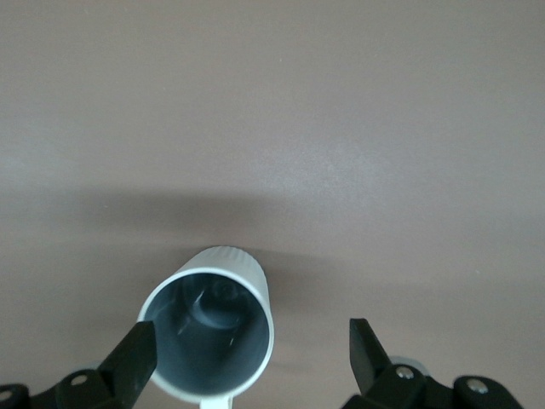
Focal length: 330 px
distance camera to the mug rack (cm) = No mug rack visible
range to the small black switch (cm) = Can't see any small black switch
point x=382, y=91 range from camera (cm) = 28
